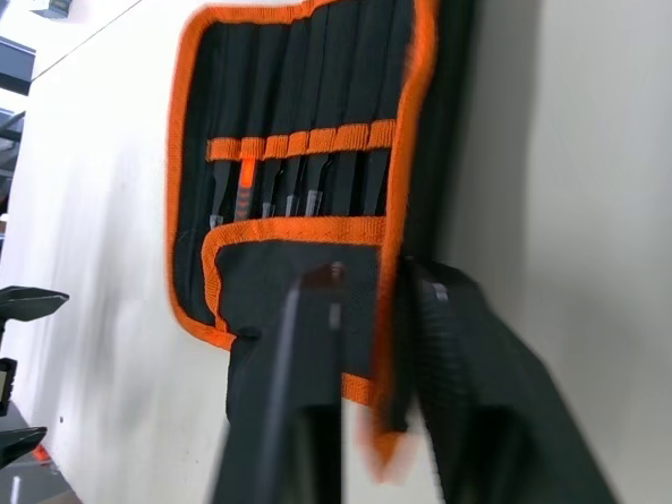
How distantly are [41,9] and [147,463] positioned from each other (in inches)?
22.58

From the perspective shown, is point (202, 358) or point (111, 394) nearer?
point (202, 358)

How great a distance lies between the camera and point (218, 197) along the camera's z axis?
21.2 cm

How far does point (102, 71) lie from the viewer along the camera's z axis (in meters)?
0.421

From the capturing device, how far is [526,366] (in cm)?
6.7

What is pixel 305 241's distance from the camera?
0.553 feet

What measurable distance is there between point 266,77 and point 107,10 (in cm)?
34.3

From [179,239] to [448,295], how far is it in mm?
186

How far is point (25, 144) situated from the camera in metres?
0.609

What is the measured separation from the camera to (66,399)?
37.5 centimetres

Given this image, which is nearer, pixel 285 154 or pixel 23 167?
pixel 285 154

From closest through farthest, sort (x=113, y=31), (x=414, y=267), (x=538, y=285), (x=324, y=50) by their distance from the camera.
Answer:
(x=414, y=267)
(x=538, y=285)
(x=324, y=50)
(x=113, y=31)

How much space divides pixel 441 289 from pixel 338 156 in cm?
9.8

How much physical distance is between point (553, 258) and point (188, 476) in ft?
0.706

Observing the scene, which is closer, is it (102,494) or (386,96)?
(386,96)

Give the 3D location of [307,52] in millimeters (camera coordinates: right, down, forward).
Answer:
(-12, -86, 189)

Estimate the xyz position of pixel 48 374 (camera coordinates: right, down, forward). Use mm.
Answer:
(-273, 116, 416)

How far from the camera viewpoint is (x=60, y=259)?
0.435 m

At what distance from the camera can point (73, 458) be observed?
342 millimetres

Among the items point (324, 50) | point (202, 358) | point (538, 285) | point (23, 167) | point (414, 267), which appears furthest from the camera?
point (23, 167)

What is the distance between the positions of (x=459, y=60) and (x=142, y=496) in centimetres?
28.8

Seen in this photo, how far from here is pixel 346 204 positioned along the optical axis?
15.6 centimetres

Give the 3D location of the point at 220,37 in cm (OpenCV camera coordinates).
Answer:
(-5.8, -10.7, 21.8)
